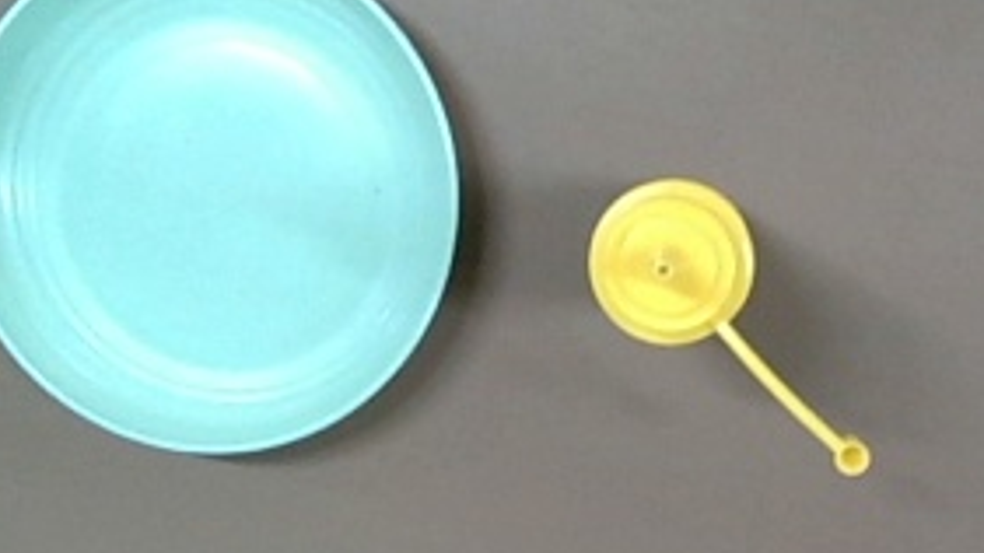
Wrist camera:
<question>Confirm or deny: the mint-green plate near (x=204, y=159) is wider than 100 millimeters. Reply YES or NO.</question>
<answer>YES.</answer>
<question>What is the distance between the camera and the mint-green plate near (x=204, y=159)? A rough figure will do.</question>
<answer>53 centimeters or so.</answer>
